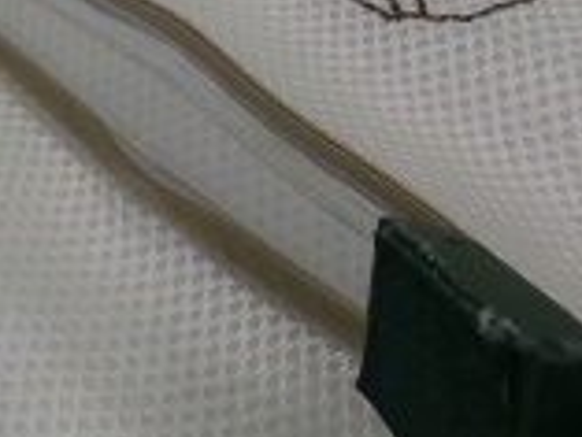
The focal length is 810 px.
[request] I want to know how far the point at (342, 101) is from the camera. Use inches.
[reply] About 7.1 in.
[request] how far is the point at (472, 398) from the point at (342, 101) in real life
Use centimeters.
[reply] About 10.5 cm.
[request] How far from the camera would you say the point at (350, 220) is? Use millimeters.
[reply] About 166 mm.
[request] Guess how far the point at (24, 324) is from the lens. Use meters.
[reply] About 0.153 m.
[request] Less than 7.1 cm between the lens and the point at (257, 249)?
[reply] Nope.
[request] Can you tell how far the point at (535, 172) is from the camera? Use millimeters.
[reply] About 174 mm.
